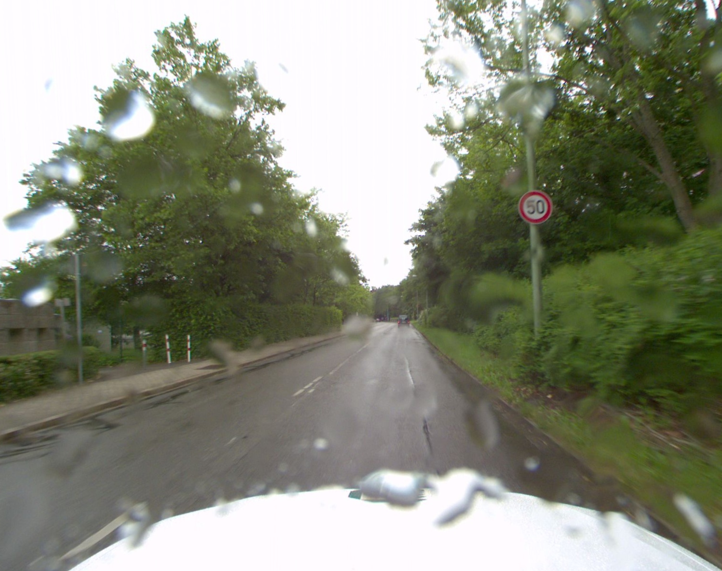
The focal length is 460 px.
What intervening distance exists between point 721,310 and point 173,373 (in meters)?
13.1

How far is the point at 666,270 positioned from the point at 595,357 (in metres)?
1.79

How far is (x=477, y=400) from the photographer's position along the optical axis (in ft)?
26.2

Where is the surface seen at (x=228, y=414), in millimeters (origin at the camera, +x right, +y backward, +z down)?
(-2157, -7572, 2094)

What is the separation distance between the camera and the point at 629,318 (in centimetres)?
466

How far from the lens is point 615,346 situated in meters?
5.09

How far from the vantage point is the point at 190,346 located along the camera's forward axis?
1797cm

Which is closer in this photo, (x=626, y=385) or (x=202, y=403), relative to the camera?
(x=626, y=385)

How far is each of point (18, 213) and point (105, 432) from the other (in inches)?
874

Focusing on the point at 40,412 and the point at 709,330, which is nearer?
the point at 709,330

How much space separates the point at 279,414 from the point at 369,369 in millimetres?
6026

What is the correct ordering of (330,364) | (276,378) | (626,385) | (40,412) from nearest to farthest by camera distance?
(626,385), (40,412), (276,378), (330,364)

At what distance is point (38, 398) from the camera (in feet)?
31.6

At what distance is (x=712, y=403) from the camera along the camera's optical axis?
4.23 meters

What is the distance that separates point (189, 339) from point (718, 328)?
17.1 m

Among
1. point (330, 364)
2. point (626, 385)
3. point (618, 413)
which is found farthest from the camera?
point (330, 364)

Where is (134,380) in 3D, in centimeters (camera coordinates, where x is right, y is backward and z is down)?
(-586, -1216, 244)

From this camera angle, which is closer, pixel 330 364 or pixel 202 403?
pixel 202 403

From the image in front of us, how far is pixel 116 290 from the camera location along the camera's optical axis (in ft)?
69.8

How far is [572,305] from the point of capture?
747cm

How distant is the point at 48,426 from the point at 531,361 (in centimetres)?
798

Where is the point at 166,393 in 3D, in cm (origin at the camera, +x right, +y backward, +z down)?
(-432, -1039, 239)

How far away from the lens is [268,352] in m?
20.9
